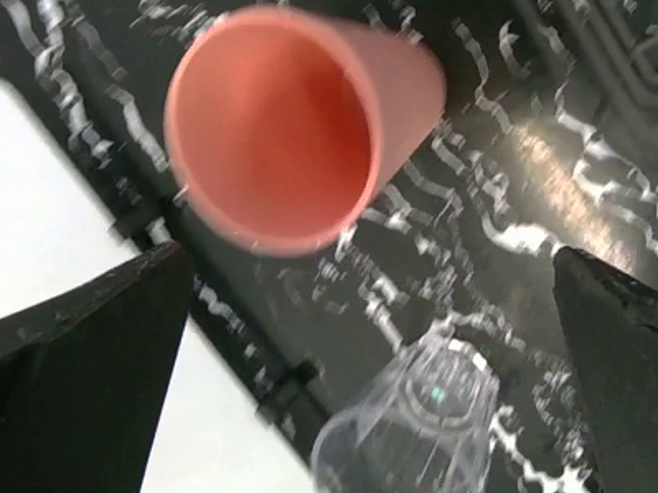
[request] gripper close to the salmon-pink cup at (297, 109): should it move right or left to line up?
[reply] Left.
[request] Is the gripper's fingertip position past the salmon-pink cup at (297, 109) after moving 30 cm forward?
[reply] Yep.
